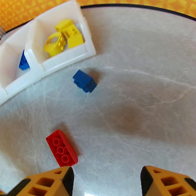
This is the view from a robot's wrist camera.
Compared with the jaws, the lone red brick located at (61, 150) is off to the left.
